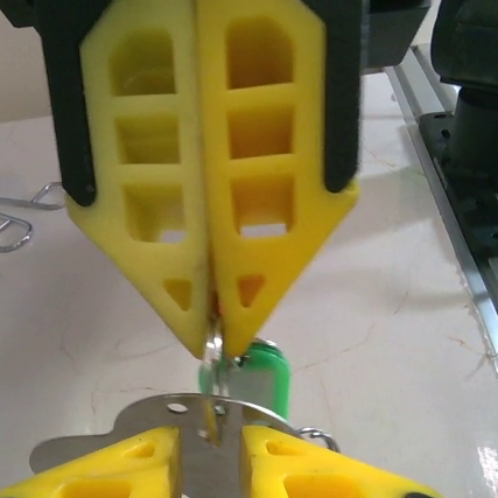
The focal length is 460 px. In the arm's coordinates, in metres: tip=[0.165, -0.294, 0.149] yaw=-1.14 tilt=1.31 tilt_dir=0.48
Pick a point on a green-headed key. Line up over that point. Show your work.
Green-headed key: pixel (271, 376)
Spot straight below the gripper: (212, 456)
Error right in the picture ≈ 0.013 m
Error up in the picture ≈ 0.017 m
Picture right, in the arm's axes = (cos(yaw), sin(yaw)) = (cos(-1.14), sin(-1.14)) = (0.418, -0.909)
Picture up, in the arm's axes = (-sin(yaw), cos(yaw)) = (0.909, 0.418)
Move = error right · picture right + error up · picture up = 0.013 · (0.418, -0.909) + 0.017 · (0.909, 0.418) = (0.021, -0.005) m
Goal = tip + move = (0.165, -0.294) + (0.021, -0.005) = (0.186, -0.299) m
Length of the move = √(0.021² + (-0.005)²) = 0.022 m
Already lined up (within 0.02 m)? 0.022 ≥ 0.02, so no
